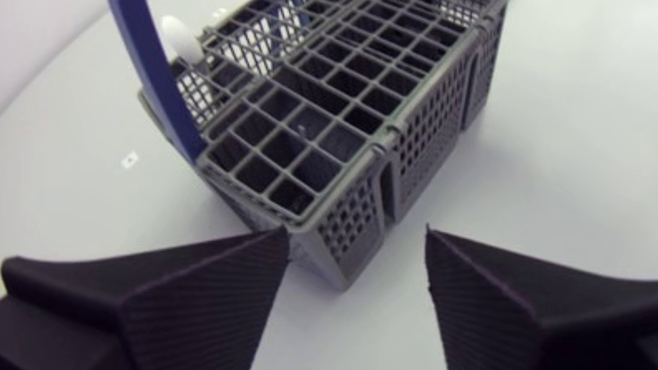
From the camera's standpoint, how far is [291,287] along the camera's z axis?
25.8 cm

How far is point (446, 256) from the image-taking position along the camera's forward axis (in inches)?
3.36

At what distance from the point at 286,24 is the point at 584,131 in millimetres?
261

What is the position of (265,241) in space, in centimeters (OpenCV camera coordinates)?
(-1.7, 1.5, 9.6)

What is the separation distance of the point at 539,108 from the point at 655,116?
0.440 ft

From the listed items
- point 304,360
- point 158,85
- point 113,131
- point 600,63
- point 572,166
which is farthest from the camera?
point 113,131

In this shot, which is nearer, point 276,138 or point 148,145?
point 276,138

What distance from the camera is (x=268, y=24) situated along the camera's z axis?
0.732 feet

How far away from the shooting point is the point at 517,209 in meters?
0.254

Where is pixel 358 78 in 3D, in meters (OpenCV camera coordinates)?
(0.014, -0.052, 0.180)

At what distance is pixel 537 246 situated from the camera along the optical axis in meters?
0.237

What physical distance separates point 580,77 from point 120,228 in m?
0.463

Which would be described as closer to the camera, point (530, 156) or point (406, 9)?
point (406, 9)

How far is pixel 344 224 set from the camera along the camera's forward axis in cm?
17.9

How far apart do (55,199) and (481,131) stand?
440mm

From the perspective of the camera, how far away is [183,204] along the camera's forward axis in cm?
30.8

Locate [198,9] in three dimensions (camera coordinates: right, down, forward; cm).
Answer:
(-19.0, -23.9, 46.5)

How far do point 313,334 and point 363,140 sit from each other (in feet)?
0.475

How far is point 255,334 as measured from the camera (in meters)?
0.091

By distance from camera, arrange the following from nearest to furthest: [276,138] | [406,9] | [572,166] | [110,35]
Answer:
[276,138], [406,9], [572,166], [110,35]

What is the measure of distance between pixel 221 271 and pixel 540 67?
35.7 centimetres

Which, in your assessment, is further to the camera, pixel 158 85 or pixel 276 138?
pixel 276 138

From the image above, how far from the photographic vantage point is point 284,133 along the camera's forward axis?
17.1 cm
